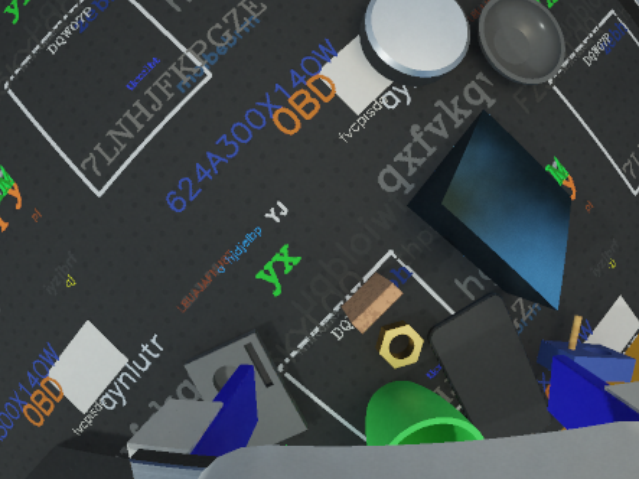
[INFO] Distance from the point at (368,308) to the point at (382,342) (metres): 0.059 metres
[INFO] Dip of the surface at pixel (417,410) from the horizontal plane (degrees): 88 degrees
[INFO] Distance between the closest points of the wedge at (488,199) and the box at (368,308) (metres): 0.057 metres
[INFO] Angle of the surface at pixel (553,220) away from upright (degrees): 52 degrees
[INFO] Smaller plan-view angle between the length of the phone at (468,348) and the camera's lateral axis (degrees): 62 degrees
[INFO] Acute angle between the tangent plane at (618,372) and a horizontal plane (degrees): 0 degrees
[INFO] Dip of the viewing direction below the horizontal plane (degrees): 85 degrees
